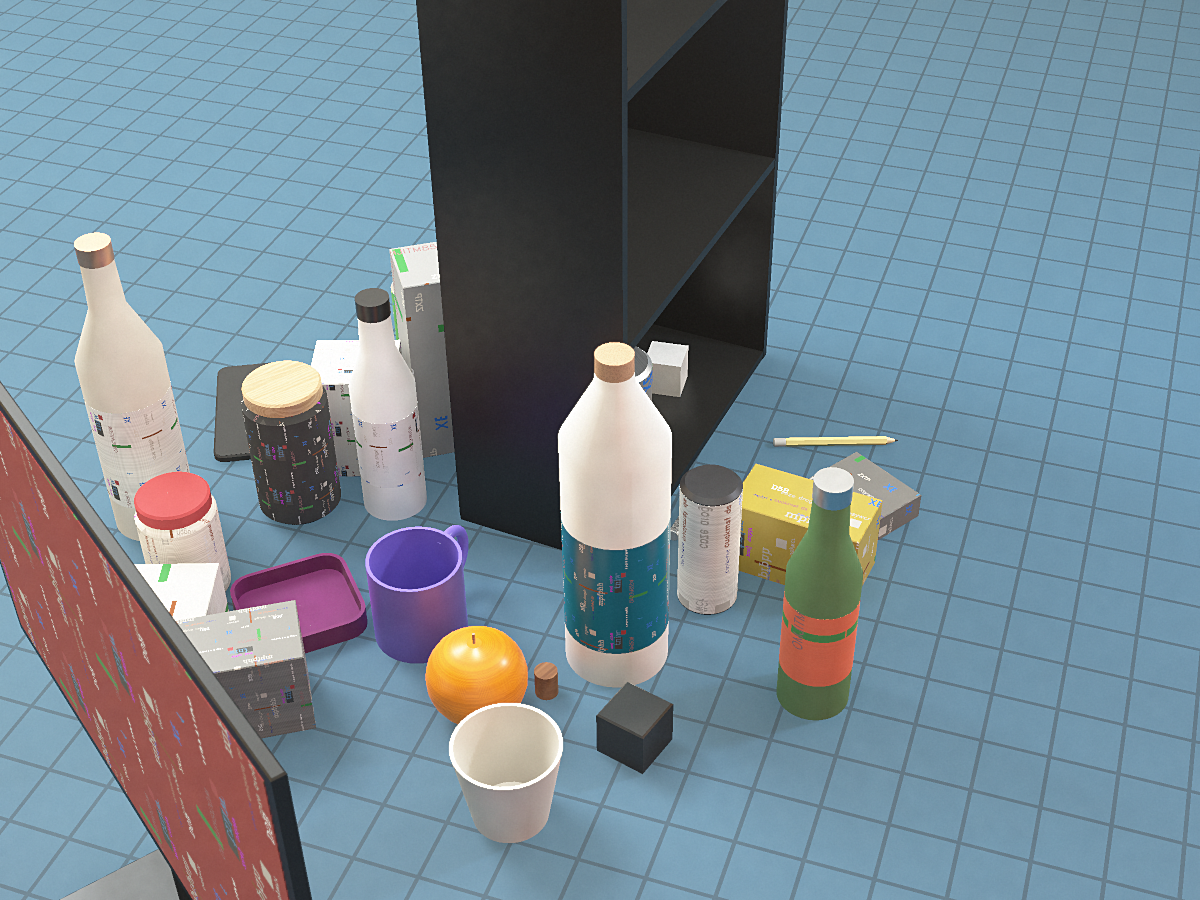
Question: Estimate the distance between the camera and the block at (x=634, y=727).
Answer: 1.28 metres

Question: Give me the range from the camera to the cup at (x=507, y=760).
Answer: 1.28 metres

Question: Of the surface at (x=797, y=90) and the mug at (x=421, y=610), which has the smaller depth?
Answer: the mug at (x=421, y=610)

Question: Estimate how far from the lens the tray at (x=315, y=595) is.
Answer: 1.46 metres

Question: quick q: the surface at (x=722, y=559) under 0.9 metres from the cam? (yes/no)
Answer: no

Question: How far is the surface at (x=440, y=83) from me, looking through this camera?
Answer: 1.26 metres

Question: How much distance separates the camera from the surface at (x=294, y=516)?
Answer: 1.53 metres

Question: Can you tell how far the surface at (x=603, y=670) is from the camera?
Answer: 1.37 metres

